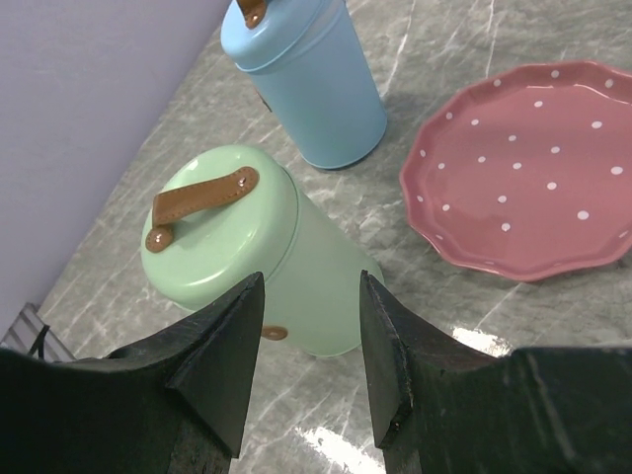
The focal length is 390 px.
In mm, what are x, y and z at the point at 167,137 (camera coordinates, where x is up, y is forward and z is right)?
(169, 672, -271)

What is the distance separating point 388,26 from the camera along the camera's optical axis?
494 millimetres

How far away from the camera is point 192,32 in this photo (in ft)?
2.531

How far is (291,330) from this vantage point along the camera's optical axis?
26.7 centimetres

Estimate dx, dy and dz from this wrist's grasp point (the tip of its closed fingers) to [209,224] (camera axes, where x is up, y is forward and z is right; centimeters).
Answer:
(2.4, 7.4, -6.0)

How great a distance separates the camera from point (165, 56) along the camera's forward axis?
0.742 metres

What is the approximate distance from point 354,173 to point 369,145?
33 millimetres

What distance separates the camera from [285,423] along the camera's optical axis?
12.90 inches

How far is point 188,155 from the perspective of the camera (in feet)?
1.998

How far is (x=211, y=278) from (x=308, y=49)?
0.196 m

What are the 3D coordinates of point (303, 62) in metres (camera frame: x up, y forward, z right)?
(0.137, 0.308, -0.016)

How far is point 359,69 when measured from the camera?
34.8 centimetres

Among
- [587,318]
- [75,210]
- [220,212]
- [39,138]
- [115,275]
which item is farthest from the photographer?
[75,210]

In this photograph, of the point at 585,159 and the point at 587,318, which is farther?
the point at 585,159

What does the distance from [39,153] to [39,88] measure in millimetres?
101

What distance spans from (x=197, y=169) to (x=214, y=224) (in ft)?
0.164

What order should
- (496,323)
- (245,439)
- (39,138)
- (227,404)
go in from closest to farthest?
(227,404)
(496,323)
(245,439)
(39,138)

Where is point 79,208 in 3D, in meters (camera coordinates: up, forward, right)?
(0.046, 0.682, -0.432)

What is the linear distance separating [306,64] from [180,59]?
1.872 feet

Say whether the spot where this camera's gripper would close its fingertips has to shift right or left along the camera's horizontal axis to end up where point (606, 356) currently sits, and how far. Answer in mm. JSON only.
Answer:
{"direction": "right", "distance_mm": 30}

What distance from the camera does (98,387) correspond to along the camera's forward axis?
0.149 feet

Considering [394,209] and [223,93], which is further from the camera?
[223,93]

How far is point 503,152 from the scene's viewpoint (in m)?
0.325

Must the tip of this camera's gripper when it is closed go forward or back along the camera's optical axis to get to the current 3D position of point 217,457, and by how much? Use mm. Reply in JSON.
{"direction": "back", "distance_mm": 60}

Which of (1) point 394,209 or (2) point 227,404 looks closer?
(2) point 227,404

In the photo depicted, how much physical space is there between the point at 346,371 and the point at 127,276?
1.234 feet

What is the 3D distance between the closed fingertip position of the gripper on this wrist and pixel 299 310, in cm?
10.8
